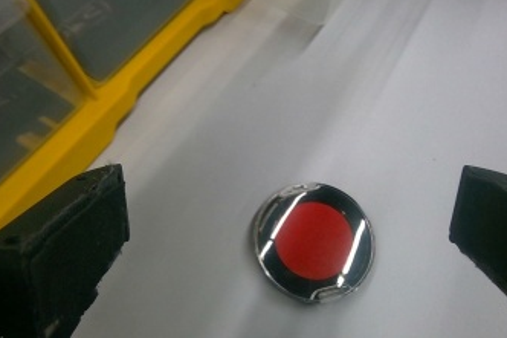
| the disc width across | 6.3 centimeters |
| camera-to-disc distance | 17.4 centimeters |
